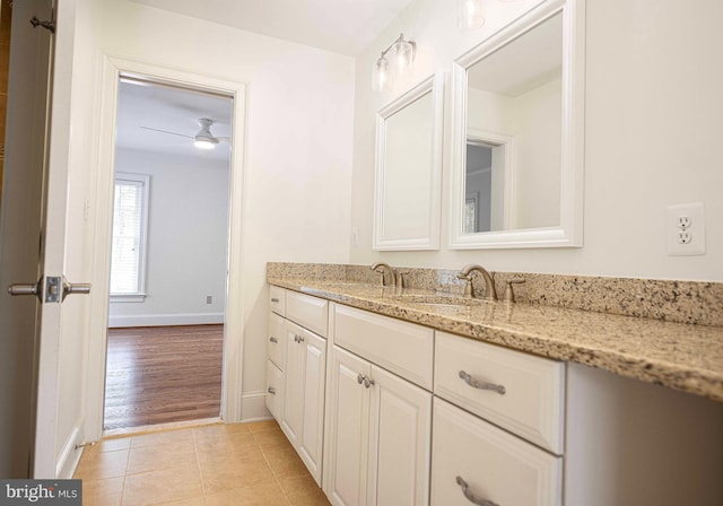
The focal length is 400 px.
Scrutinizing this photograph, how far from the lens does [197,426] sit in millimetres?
2303

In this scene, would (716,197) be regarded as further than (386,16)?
No

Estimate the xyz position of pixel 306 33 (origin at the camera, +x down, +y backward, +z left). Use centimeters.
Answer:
(-135, -247, 34)

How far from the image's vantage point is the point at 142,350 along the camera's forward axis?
4094 millimetres

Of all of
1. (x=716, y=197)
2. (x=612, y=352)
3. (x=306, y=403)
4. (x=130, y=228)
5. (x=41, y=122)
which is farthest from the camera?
(x=130, y=228)

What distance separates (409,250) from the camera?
2.05 m

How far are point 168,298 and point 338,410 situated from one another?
15.8 ft

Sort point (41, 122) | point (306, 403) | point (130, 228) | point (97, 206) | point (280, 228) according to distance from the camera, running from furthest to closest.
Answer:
1. point (130, 228)
2. point (280, 228)
3. point (97, 206)
4. point (306, 403)
5. point (41, 122)

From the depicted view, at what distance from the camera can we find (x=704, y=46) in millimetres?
923

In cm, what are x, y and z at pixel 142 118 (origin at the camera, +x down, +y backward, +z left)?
(-137, -406, 222)

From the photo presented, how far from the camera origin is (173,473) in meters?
1.79

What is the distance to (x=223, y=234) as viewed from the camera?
5844mm

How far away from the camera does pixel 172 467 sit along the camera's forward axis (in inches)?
72.8

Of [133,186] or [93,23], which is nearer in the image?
[93,23]

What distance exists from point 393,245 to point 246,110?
1.24 m

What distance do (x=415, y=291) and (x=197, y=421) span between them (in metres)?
1.56

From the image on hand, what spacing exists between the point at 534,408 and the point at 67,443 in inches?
78.3

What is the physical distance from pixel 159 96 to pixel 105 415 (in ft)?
8.49

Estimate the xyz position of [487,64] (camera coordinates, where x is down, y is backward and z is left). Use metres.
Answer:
(-0.76, -1.61, -0.51)

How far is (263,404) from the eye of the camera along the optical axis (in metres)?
2.46

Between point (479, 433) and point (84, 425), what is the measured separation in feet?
6.99

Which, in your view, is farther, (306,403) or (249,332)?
(249,332)

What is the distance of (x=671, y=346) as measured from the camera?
25.0 inches
